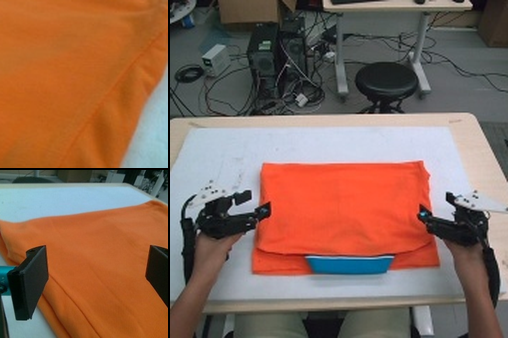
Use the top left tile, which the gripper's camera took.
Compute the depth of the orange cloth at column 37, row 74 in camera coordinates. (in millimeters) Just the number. 196
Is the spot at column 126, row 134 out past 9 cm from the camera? Yep
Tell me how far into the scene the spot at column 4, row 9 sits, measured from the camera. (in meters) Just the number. 0.261
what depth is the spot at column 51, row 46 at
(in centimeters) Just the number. 21.9
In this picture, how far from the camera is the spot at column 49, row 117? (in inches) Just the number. 6.9
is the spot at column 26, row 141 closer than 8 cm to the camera Nope
